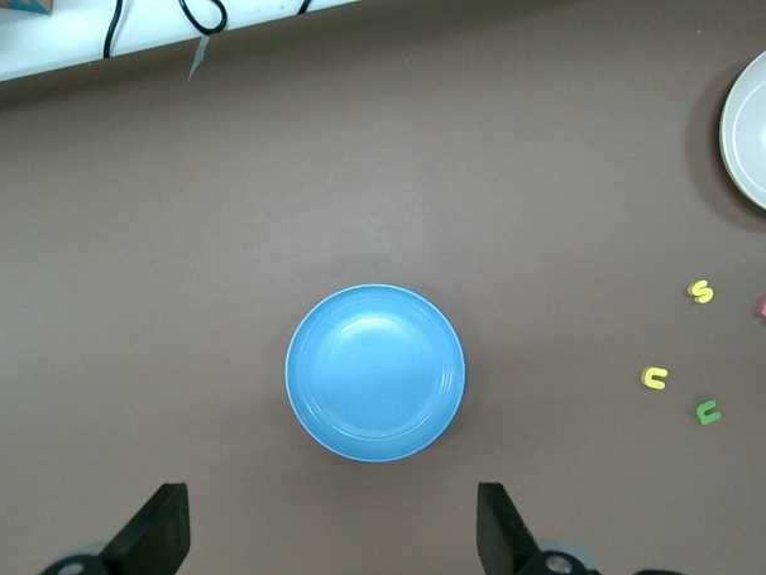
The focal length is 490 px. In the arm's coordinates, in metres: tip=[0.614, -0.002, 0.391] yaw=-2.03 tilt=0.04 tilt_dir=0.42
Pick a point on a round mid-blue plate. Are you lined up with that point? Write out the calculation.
Round mid-blue plate: pixel (374, 360)
Going straight down, the gripper lands at: (368, 342)
Error right in the image ≈ 0.007 m
Error up in the image ≈ -0.021 m
Image right, in the arm's axes = (cos(yaw), sin(yaw)) = (cos(-2.03), sin(-2.03)) = (-0.443, -0.896)
Image up, in the arm's axes = (-sin(yaw), cos(yaw)) = (0.896, -0.443)
Move = error right × image right + error up × image up = 0.007 × (-0.443, -0.896) + (-0.021) × (0.896, -0.443) = (-0.022, 0.003) m
New position = tip + move = (0.614, -0.002) + (-0.022, 0.003) = (0.592, 0.001) m
Length of the move = √((-0.022)² + 0.003²) = 0.022 m
Lined up (within 0.02 m)? 0.022 ≥ 0.02, so no
